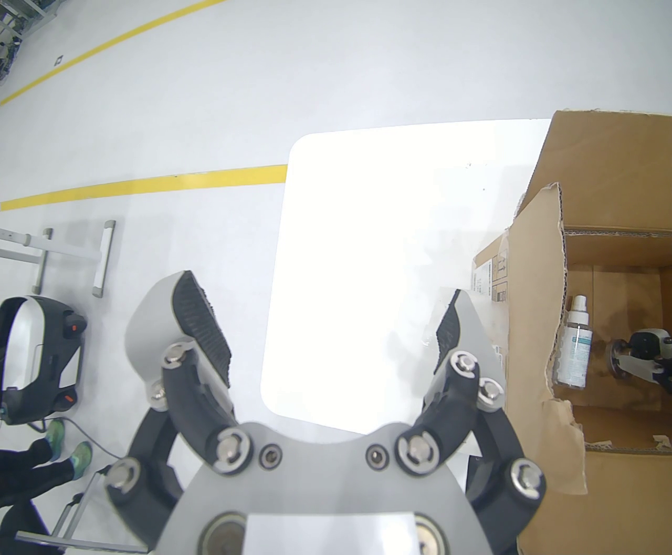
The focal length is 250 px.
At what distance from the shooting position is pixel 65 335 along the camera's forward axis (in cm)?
132.9

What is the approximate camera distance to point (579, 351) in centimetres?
34.4

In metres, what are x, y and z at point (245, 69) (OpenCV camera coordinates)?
(-0.497, -1.282, 1.460)

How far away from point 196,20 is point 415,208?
94.32 inches

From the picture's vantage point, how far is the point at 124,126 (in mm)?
1656

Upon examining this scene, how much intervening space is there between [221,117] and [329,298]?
1.516 metres

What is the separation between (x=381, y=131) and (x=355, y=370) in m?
0.479

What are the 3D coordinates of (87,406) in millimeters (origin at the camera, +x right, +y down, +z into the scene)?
(-1412, 738, 1371)

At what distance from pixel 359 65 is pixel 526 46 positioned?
807 mm

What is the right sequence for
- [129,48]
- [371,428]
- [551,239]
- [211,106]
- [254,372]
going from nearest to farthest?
[551,239] → [371,428] → [254,372] → [211,106] → [129,48]

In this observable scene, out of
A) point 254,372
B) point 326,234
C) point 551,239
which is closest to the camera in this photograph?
point 551,239

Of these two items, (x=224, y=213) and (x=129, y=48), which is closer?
(x=224, y=213)

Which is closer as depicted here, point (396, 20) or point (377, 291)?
point (377, 291)

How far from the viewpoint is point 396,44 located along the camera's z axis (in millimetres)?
1237

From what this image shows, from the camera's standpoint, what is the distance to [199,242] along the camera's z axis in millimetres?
1341

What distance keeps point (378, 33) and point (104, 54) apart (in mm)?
2354

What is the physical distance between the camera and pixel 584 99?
0.974 m

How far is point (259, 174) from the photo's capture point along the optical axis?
131.1 centimetres

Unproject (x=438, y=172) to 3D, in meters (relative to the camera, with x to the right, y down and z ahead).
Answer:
(0.211, -0.207, 0.472)

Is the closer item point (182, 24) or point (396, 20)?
point (396, 20)

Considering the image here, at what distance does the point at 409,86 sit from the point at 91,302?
2.191 meters

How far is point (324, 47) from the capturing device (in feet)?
4.405

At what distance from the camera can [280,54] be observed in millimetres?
1413
